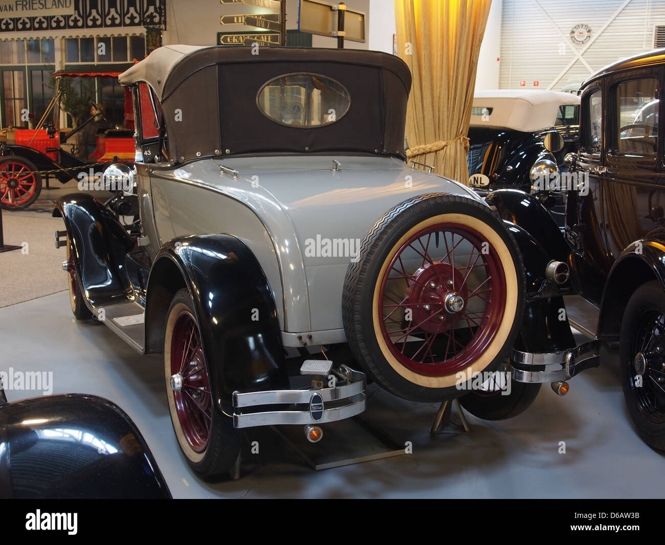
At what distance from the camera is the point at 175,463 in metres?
2.87

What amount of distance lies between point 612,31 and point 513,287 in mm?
14988

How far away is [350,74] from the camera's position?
3.45m

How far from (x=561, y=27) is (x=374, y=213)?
1477 cm

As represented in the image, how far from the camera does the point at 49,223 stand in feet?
31.6

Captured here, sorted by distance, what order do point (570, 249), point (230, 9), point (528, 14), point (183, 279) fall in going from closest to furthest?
point (183, 279)
point (570, 249)
point (230, 9)
point (528, 14)

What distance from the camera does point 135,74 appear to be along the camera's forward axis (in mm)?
3961

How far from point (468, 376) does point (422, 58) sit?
303cm

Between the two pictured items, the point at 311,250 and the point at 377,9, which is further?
the point at 377,9

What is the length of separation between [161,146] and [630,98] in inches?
110

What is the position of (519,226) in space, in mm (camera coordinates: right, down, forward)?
(1075, -266, 3605)

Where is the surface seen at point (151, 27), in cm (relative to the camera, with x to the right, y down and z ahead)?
(-399, -540, 1380)

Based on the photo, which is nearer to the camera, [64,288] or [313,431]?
[313,431]

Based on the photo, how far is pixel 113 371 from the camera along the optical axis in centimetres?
398

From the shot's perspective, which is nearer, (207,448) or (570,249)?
(207,448)

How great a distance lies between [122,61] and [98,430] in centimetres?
1473

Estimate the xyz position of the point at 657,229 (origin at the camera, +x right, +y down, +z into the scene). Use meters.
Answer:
(1.67, -0.22, 3.21)

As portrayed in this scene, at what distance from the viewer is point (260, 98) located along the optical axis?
3.29 metres

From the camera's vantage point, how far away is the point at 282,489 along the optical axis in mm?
2645

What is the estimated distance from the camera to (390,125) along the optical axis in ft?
11.8

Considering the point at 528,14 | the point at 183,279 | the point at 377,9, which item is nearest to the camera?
the point at 183,279

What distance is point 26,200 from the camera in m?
10.4

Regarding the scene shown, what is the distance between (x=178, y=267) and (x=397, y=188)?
1.06 m
